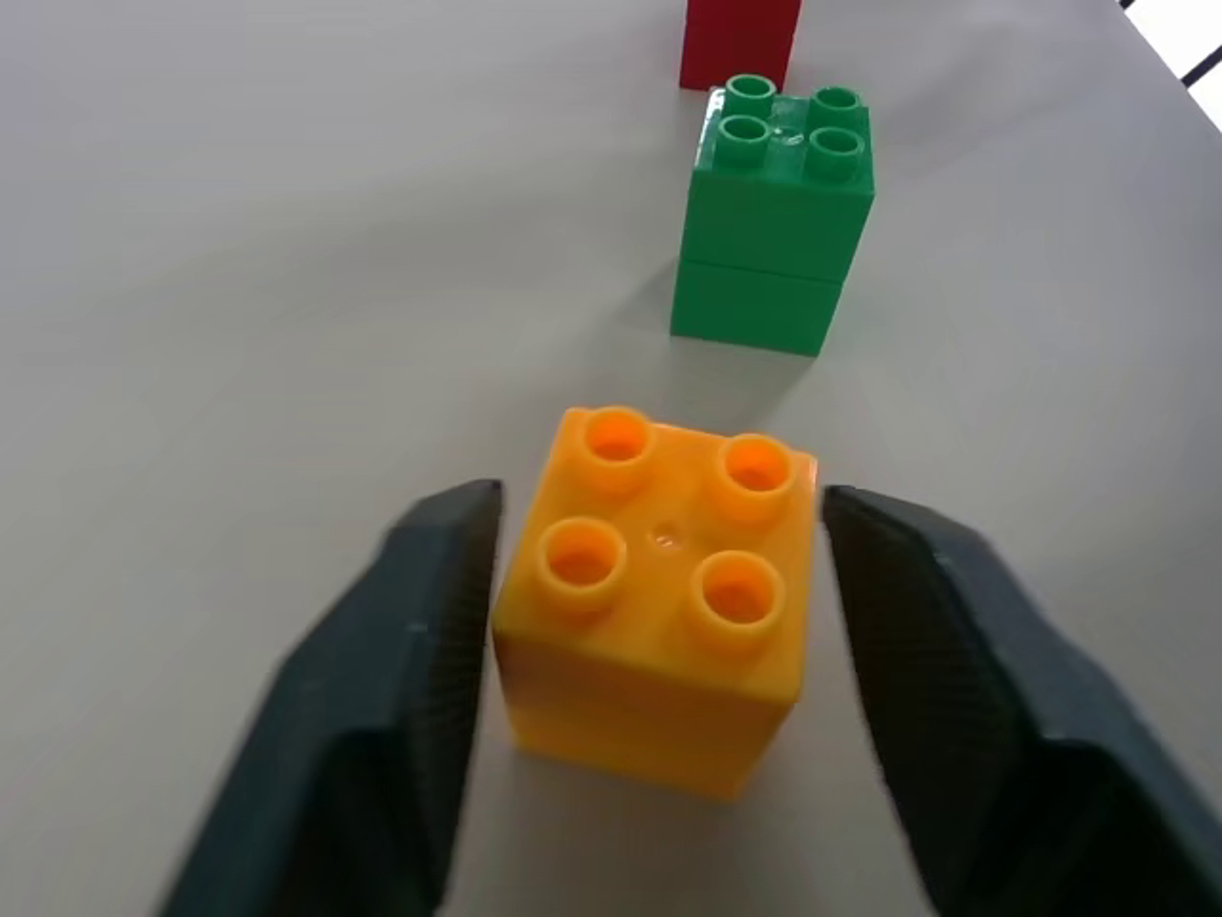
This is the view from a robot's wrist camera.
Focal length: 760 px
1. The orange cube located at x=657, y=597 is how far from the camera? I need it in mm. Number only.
83
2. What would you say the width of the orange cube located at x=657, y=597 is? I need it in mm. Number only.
33
